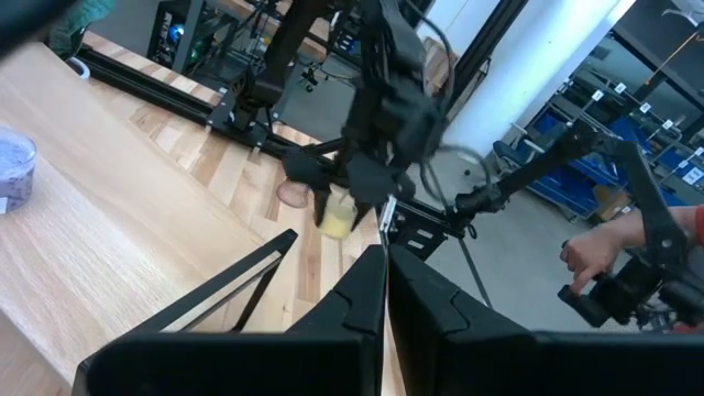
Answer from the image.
Pixel 176,369 is how far from the camera?
Answer:
About 3.6 cm.
Tell me the distance from the camera to pixel 586,45.
Answer:
Roughly 346.2 cm.
Can you tell how far pixel 516,44 is from the camera?
Answer:
350.2 cm.
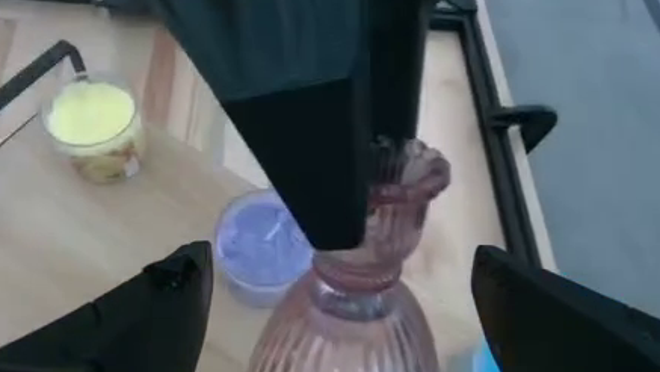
Pixel 175,58 is how far from the camera?
Answer:
About 52.4 cm.
Tell me the distance from the camera to pixel 138,304.
Answer:
Roughly 7.2 cm.
Can you tell how far pixel 266,82 is from the camera?
Answer:
9.4 cm.
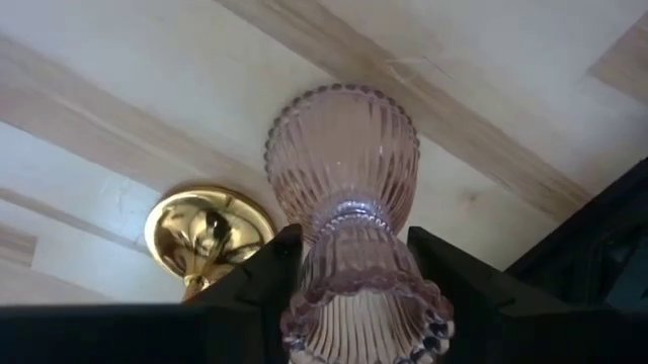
Pixel 302,116 is how far from the camera?
Answer:
About 12.8 cm.
Tell me the distance from the camera to pixel 227,112.
Answer:
Roughly 14.0 cm.
Can you tell how far pixel 512,195 is from the camera?
Answer:
16.4 cm.
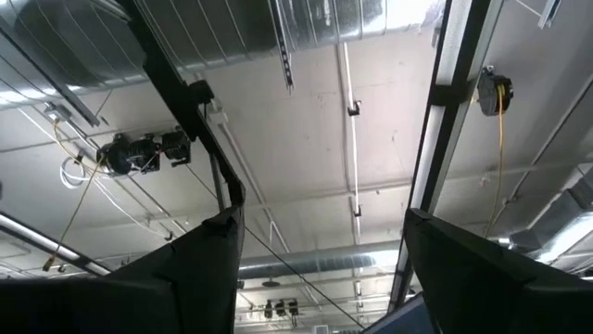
Pixel 302,296 is how far from the camera?
Answer:
About 538.5 cm.
Tell me the distance from the camera to pixel 536,274.
Answer:
Roughly 6.1 cm.
Can you tell how far pixel 135,93 is from the camera?
Answer:
217.8 cm.
